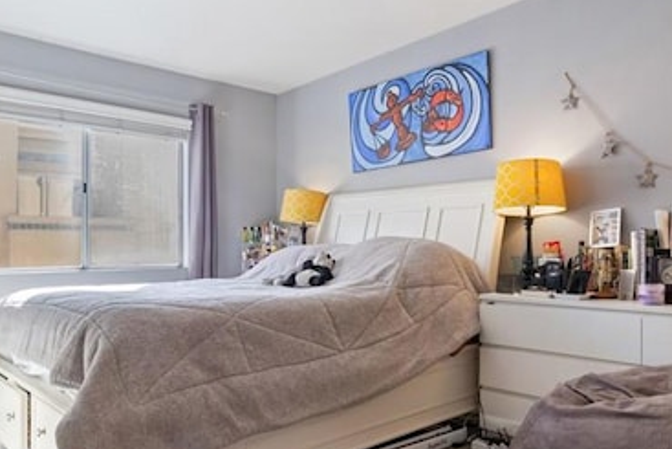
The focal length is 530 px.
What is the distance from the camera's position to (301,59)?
4.00 m

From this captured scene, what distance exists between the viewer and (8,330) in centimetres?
219

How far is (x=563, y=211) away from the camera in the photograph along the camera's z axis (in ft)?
9.55

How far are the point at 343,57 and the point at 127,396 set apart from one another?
3073mm

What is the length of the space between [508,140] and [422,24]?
0.93m

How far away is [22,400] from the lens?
6.73 feet

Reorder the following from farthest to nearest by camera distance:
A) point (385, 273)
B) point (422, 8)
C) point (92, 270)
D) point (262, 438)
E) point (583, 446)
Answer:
point (92, 270) > point (422, 8) > point (385, 273) > point (262, 438) > point (583, 446)

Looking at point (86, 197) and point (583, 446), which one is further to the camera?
point (86, 197)

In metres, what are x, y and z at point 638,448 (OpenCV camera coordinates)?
(0.76, 0.57, 1.30)

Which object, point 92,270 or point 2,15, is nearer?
point 2,15

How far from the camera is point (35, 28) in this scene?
134 inches

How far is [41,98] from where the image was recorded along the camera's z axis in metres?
3.54

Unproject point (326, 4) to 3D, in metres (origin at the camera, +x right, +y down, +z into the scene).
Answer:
(-0.05, -1.26, 3.14)

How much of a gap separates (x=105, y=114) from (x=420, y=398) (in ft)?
9.66

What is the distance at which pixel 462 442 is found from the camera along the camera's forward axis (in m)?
2.58

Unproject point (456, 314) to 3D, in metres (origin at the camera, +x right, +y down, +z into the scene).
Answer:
(0.60, 0.45, 2.62)

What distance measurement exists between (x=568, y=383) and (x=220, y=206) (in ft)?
10.7

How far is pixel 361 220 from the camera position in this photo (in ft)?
12.6

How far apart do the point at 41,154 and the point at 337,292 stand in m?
2.56

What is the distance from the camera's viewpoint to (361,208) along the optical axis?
3.88m

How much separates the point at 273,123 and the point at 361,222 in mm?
1526

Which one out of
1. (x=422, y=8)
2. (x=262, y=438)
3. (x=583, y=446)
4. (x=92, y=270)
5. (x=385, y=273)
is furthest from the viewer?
(x=92, y=270)
